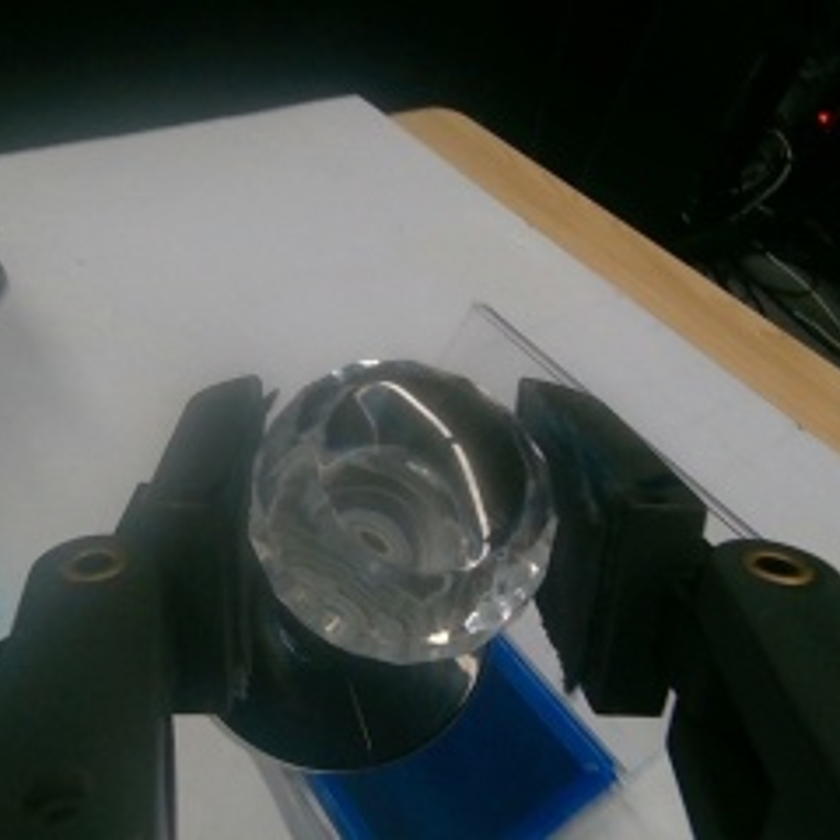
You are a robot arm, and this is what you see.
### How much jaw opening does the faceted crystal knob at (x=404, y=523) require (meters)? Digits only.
0.035

